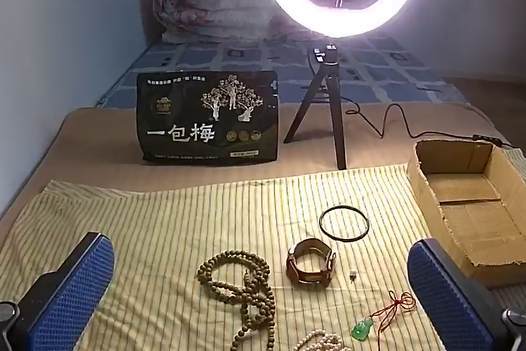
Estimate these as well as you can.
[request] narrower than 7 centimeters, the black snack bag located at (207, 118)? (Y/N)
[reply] N
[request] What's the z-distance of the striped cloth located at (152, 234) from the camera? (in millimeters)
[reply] Looks like 451 millimeters.
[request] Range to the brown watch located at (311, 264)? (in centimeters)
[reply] About 41.0 centimeters.
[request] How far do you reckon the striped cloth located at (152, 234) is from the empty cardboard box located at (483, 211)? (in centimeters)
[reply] I'd say 49.2 centimeters.
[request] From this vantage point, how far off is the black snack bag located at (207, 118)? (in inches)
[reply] 22.8 inches, roughly.
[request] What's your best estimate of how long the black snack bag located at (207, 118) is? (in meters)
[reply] It's about 0.238 meters long.
